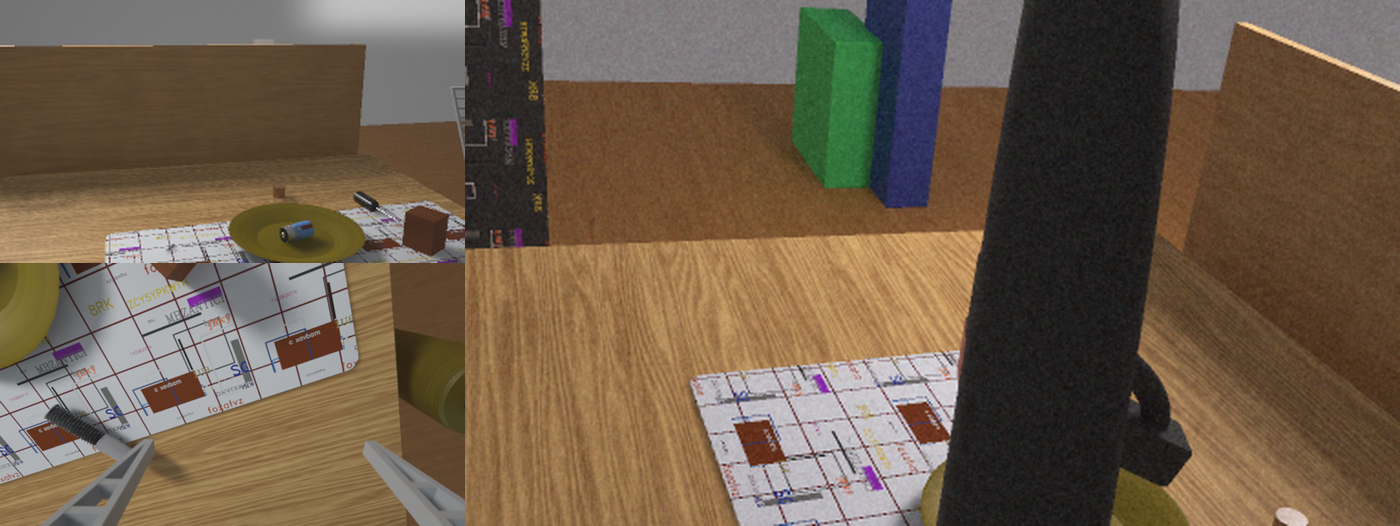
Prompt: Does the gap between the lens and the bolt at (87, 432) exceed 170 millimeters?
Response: yes

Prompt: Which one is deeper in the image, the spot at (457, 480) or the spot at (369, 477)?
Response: spot at (457, 480)

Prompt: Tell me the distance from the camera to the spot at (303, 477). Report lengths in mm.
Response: 313

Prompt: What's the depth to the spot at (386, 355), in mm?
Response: 251

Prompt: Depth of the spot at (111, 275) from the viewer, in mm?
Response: 220

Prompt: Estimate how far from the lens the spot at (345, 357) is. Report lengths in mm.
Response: 249

